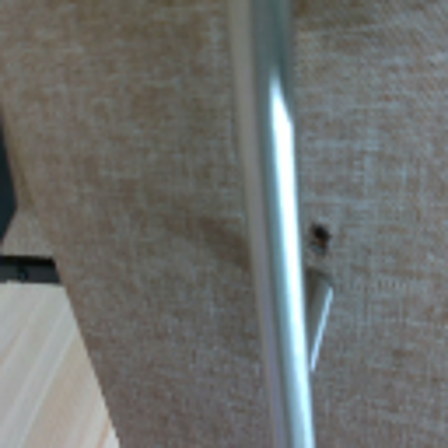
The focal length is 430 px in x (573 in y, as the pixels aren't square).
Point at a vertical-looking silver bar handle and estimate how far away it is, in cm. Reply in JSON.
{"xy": [257, 54], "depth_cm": 7.1}
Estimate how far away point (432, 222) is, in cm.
11.3
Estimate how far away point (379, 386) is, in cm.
14.5
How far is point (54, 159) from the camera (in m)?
0.154
